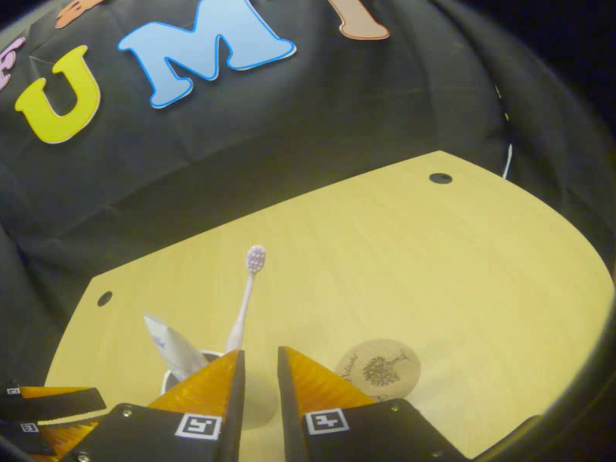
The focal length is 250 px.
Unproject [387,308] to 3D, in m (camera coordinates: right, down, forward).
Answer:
(0.100, 0.100, 0.283)

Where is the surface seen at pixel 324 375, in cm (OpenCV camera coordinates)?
(1.2, 7.7, 10.4)

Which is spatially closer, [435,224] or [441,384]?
[441,384]

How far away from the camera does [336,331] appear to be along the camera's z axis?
0.890 ft

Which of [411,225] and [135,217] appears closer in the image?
[411,225]

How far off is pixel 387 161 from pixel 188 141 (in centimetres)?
50.2

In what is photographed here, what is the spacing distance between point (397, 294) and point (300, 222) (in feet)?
0.935

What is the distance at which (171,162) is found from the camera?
53.1 cm

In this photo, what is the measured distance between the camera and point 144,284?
0.472m

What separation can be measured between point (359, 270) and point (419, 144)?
50.7 centimetres

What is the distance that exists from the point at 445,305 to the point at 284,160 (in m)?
0.481

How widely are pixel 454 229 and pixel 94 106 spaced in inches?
32.16

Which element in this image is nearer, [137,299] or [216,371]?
[216,371]

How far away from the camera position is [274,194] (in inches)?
24.83

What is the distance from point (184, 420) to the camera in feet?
0.174

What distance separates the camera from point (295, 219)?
546 mm

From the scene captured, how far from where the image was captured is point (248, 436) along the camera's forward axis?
162 millimetres

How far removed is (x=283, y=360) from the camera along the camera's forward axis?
0.407 ft

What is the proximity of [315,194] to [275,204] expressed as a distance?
10.6cm

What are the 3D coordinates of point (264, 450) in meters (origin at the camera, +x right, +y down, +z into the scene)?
(-0.022, 0.230, 0.147)

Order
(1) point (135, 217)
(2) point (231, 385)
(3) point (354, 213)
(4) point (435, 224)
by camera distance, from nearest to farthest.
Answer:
1. (2) point (231, 385)
2. (4) point (435, 224)
3. (3) point (354, 213)
4. (1) point (135, 217)

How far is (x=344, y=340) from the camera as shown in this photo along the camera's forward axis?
0.842 ft

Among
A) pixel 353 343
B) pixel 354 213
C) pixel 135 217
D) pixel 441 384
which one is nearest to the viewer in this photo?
pixel 441 384
